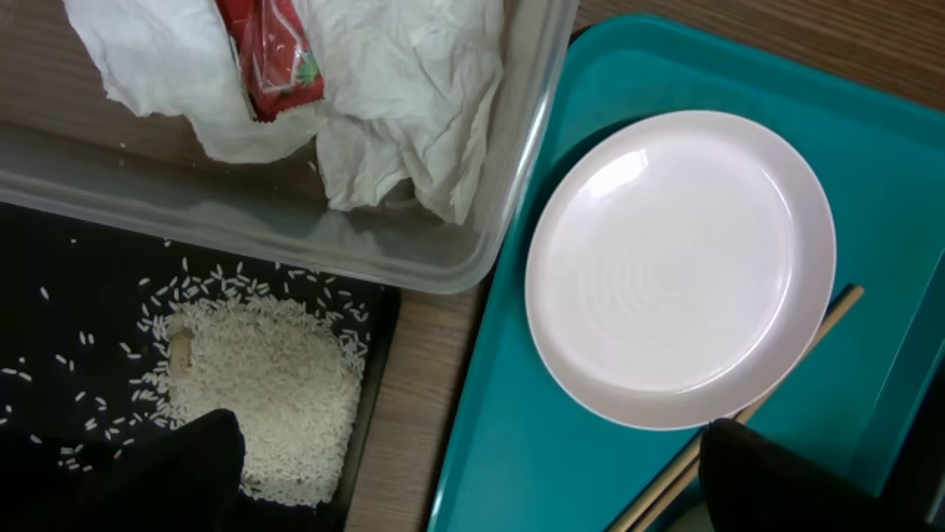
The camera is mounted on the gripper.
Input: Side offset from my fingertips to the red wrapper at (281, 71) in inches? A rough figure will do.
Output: 3 inches left.
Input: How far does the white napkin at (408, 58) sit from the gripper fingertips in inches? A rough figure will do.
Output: Approx. 7 inches.
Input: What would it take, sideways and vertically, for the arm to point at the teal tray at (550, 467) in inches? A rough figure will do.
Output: 2 inches right, 7 inches down.
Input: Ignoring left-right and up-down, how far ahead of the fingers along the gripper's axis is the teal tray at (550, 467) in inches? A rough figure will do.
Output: Approx. 6 inches.
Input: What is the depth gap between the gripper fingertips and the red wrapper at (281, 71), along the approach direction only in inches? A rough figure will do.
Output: Approx. 6 inches.
